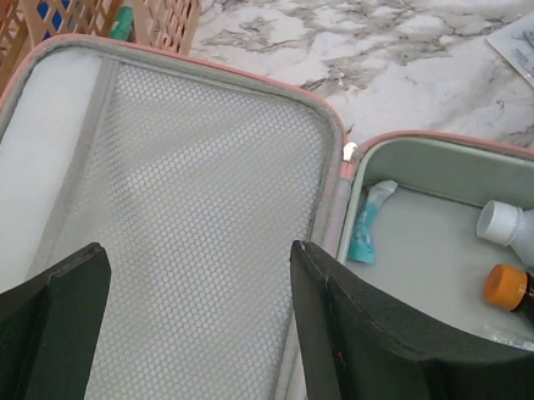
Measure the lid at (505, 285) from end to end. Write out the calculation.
Physical size: about 2.8 cm
Endpoints: (498, 306), (512, 267)
Size in pixels = sqrt((512 - 498)^2 + (306 - 267)^2) = 41 px
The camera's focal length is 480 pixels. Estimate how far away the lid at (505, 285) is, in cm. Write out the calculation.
Depth = focal length * physical size / size in pixels = 480 * 2.8 / 41 = 32.8 cm
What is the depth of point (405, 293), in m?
0.349
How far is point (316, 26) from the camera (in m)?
0.456
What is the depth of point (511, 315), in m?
0.338
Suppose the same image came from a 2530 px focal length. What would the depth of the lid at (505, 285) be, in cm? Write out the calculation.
Depth = focal length * physical size / size in pixels = 2530 * 2.8 / 41 = 172.8 cm
